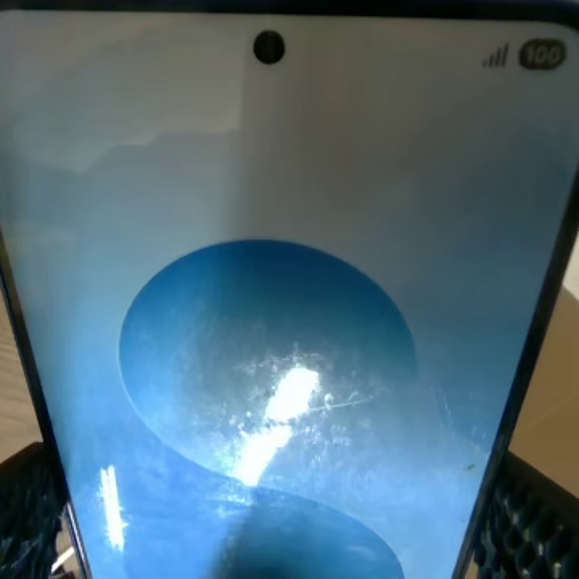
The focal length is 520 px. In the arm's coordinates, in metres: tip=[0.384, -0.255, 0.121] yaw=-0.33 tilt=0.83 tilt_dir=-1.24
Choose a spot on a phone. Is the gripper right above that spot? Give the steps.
Phone: pixel (282, 176)
Spot straight below the gripper: (268, 475)
Gap right in the image ≈ 0.019 m
Gap up in the image ≈ 0.046 m
Image right, in the arm's axes = (cos(yaw), sin(yaw)) = (cos(-0.33), sin(-0.33)) = (0.946, -0.324)
Image up, in the arm's axes = (-sin(yaw), cos(yaw)) = (0.324, 0.946)
Move = gap right × image right + gap up × image up = 0.019 × (0.946, -0.324) + 0.046 × (0.324, 0.946) = (0.033, 0.037) m
Target = tip + move = (0.384, -0.255) + (0.033, 0.037) = (0.417, -0.218) m
Distance to move = √(0.033² + 0.037²) = 0.050 m
Lined up (within 0.02 m)? 0.050 ≥ 0.02, so no
